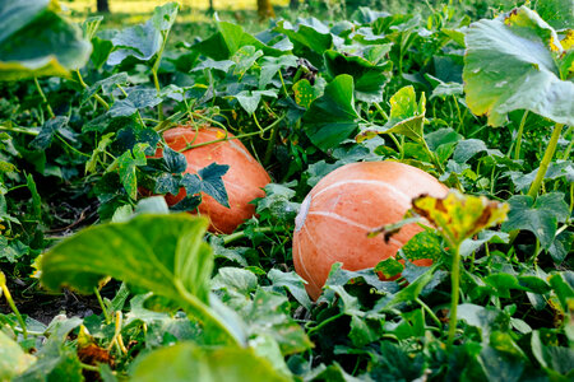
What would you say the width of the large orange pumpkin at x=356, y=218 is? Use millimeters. 334 millimeters wide.
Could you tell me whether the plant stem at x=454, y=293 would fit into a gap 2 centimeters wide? yes
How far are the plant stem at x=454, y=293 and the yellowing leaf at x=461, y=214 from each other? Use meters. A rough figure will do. 0.15 meters or so.
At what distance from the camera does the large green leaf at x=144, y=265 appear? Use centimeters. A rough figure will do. Its depth is about 114 centimeters.
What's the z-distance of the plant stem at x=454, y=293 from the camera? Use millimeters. Approximately 1286 millimeters.
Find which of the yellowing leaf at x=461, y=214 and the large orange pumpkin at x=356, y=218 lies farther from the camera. The large orange pumpkin, I'd say.
